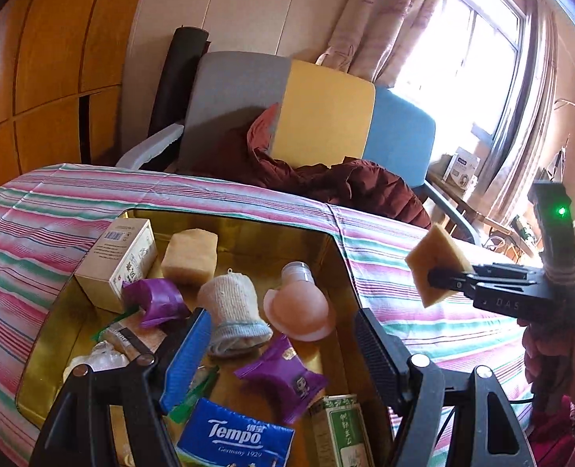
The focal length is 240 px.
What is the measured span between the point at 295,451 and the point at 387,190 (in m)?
0.69

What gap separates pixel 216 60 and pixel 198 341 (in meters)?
1.07

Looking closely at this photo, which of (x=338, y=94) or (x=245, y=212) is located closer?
(x=245, y=212)

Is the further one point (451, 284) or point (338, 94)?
point (338, 94)

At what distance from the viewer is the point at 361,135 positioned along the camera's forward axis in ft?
3.10

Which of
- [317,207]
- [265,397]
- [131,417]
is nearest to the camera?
[131,417]

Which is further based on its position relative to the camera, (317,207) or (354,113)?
(354,113)

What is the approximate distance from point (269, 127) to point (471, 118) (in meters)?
1.46

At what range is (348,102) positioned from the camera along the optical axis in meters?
0.89

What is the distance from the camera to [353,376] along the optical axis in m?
0.19

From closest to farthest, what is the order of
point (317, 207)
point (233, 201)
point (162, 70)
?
point (233, 201) → point (317, 207) → point (162, 70)

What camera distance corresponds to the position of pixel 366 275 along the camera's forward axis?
1.130 ft

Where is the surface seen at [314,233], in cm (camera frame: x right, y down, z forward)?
(3.5, 0.0, 30.8)

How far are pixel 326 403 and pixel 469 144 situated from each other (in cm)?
184.6

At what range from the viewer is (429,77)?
1.08m

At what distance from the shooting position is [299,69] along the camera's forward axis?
83.7 centimetres

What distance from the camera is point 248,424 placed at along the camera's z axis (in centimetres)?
12.7

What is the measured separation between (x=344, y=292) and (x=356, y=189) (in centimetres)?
50.3

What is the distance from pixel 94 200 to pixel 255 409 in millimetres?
427

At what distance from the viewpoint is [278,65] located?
2.704 feet

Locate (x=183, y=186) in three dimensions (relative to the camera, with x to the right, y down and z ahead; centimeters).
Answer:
(-19.9, -9.2, 43.4)

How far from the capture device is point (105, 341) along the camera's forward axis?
14.1cm

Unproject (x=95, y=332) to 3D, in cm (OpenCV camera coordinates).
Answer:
(-19.2, 9.7, 17.1)
